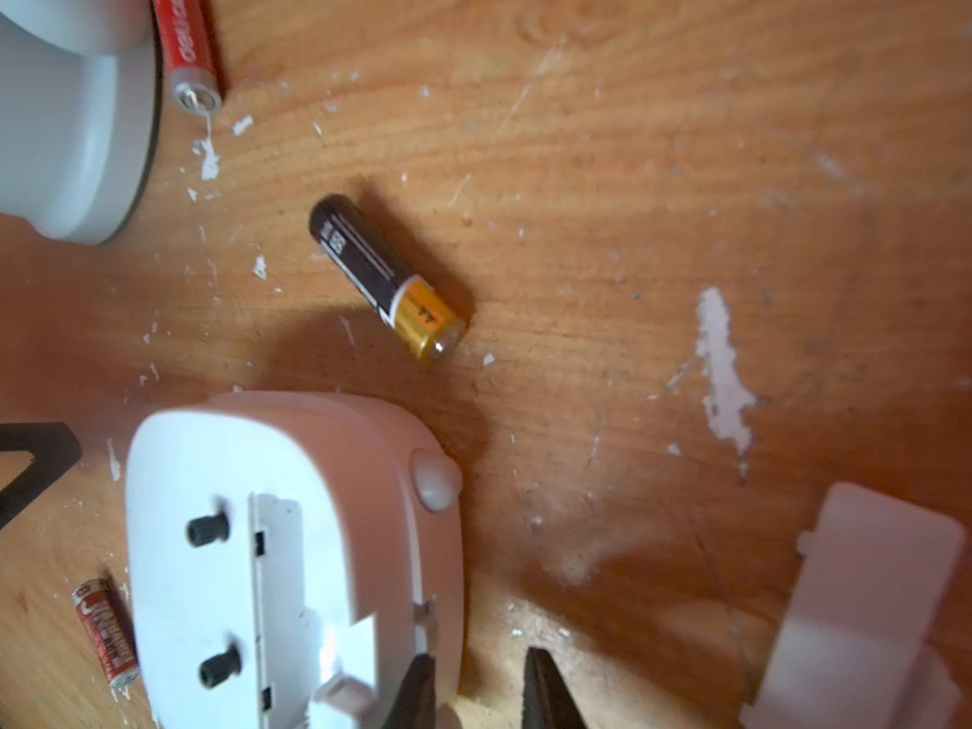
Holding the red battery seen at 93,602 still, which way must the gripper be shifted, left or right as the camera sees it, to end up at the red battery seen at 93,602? left
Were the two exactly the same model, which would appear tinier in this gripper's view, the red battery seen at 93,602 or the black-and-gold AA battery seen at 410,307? the red battery
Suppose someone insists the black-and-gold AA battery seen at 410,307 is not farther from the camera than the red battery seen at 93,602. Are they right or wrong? right
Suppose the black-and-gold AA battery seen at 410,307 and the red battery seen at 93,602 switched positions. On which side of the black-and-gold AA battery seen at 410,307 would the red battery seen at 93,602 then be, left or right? right
